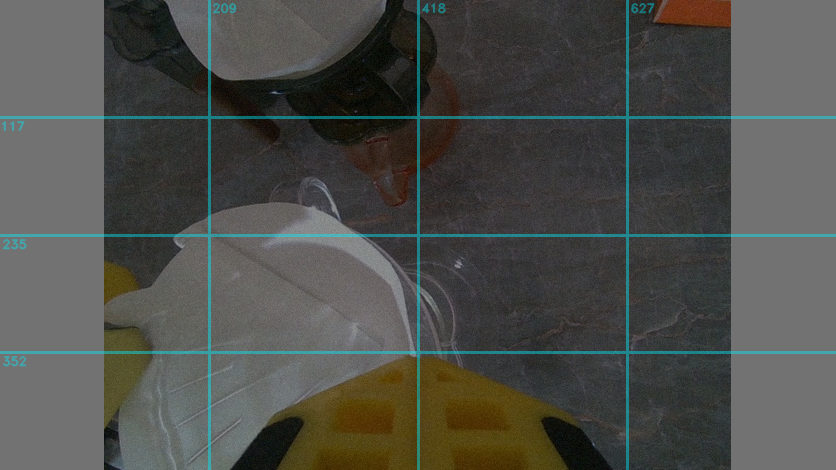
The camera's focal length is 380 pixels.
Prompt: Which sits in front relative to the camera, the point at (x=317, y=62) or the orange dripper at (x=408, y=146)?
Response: the point at (x=317, y=62)

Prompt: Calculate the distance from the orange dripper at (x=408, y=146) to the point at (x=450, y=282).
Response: 0.111 meters

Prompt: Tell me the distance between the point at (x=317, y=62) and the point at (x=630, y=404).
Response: 0.280 meters

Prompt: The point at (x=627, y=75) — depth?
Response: 0.281 meters

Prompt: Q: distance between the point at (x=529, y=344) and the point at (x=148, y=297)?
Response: 0.236 meters

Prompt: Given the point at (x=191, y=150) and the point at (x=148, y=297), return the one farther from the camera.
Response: the point at (x=191, y=150)

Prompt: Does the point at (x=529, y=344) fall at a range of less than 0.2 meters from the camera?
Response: no

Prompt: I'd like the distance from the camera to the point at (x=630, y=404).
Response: 0.258 meters

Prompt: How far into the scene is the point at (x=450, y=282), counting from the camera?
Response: 0.296 meters

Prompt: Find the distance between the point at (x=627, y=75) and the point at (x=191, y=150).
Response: 0.388 meters

